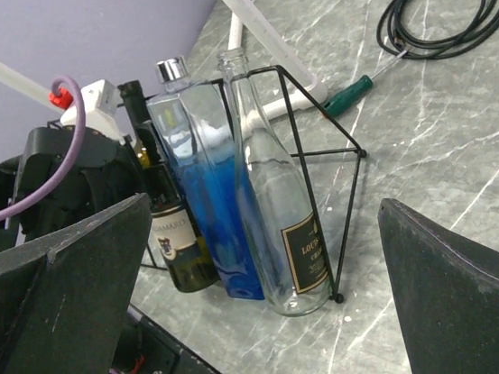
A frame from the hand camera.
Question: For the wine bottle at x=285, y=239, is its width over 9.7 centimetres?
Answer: No

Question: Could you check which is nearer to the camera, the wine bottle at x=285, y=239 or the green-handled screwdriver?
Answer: The wine bottle

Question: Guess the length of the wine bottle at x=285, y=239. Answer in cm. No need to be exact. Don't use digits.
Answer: Twenty-nine centimetres

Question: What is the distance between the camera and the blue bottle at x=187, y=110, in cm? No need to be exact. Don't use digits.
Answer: Forty-four centimetres

